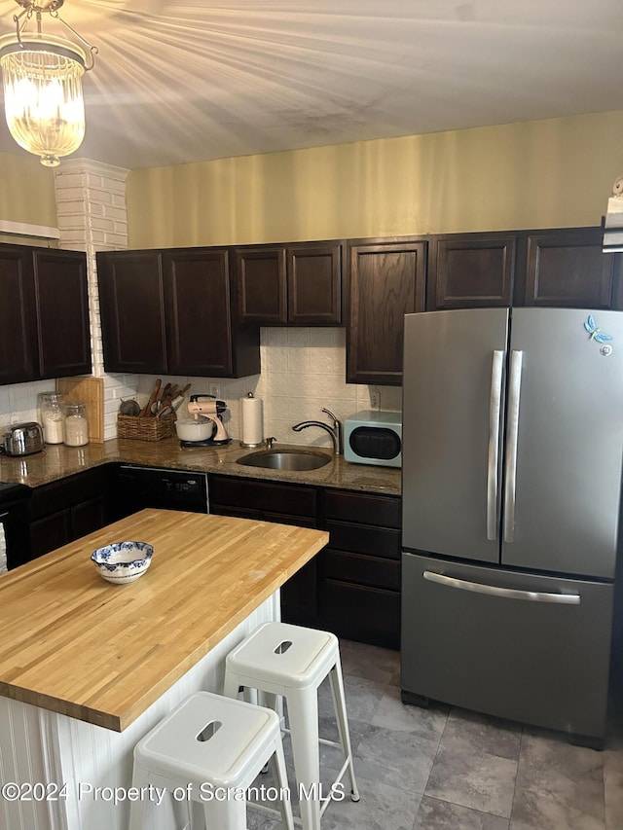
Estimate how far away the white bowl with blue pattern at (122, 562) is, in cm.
193.9
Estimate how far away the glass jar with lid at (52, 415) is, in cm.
395.3
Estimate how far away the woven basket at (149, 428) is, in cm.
407.0
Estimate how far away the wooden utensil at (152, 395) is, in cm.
413.3
